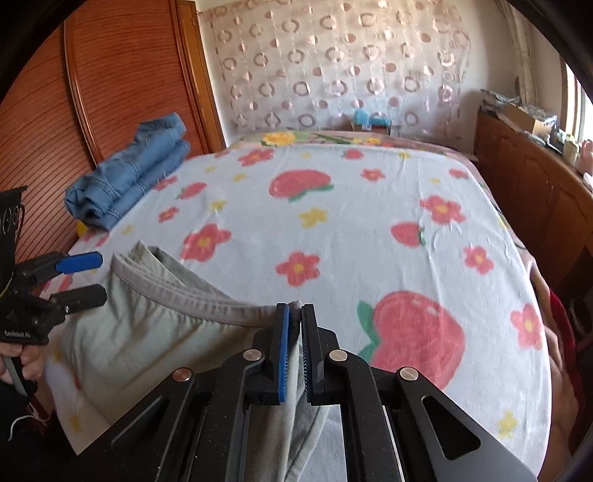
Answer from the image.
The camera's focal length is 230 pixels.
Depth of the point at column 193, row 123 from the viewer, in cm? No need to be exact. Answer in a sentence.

Seen from the camera, the point at column 193, row 123 lies at a depth of 93cm.

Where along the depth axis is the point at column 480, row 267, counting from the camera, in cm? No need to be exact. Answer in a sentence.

Along the camera's viewing axis, the point at column 480, row 267 is 14cm out.

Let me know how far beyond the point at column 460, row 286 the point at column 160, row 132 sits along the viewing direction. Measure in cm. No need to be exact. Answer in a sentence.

Taking the point at column 460, row 286 as the reference, the point at column 160, row 132 is farther away by 19cm.

